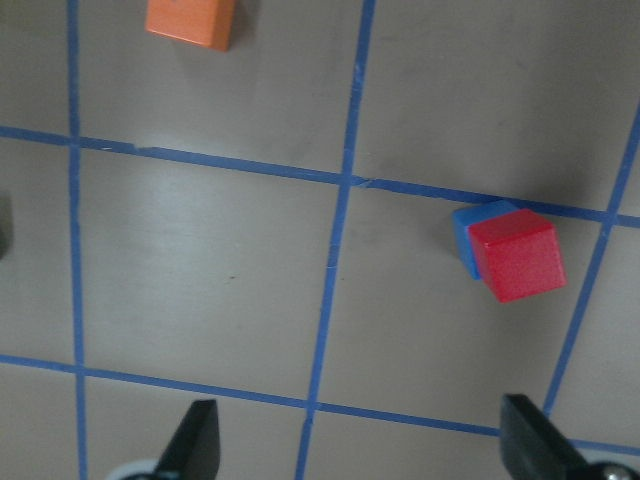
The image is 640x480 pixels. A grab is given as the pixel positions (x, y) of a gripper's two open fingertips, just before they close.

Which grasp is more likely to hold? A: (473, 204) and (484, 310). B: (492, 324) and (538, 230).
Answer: A

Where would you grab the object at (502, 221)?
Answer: [[463, 264], [559, 238]]

